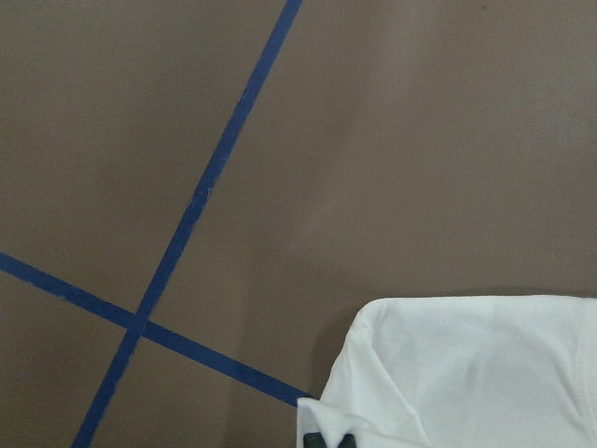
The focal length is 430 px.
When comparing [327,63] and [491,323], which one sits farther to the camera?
[327,63]

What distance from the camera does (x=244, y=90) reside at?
11.19 inches

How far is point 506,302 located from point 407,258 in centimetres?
6.5

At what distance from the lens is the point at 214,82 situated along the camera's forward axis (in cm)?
28.5

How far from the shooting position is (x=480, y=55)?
0.948ft

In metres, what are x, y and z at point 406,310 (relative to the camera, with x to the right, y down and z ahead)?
(0.065, 0.051, 0.262)

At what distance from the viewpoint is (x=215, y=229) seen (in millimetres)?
271

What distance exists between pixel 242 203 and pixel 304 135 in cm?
6.0

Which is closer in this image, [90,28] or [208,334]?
[208,334]

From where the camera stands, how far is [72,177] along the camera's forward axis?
0.275 metres

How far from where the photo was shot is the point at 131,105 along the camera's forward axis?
28.2 centimetres

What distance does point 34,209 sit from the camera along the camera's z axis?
0.892 ft

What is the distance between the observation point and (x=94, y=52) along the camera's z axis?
0.943 ft

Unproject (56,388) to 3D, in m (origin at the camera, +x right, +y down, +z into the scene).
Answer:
(-0.144, 0.096, 0.256)

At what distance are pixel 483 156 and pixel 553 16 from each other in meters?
0.113

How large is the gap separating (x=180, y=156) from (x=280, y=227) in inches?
3.10

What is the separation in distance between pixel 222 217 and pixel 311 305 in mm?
77

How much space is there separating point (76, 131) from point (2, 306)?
0.117 metres

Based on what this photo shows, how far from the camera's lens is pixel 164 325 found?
0.859ft

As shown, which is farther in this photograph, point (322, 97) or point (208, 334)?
point (322, 97)

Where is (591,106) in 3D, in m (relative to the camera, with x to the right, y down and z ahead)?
(0.193, -0.079, 0.284)
